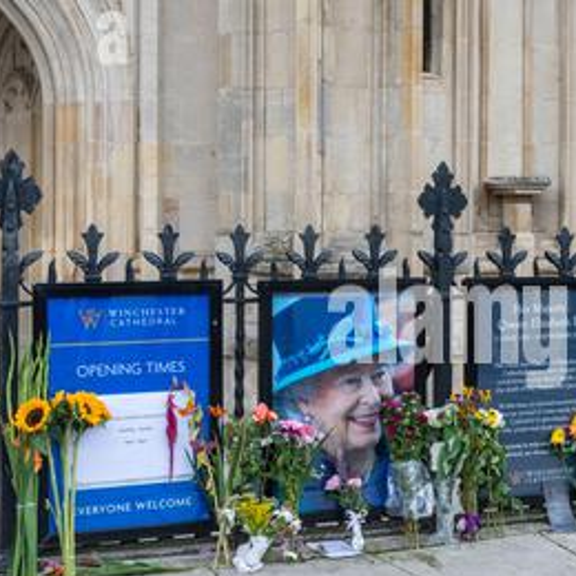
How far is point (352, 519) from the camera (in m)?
6.500
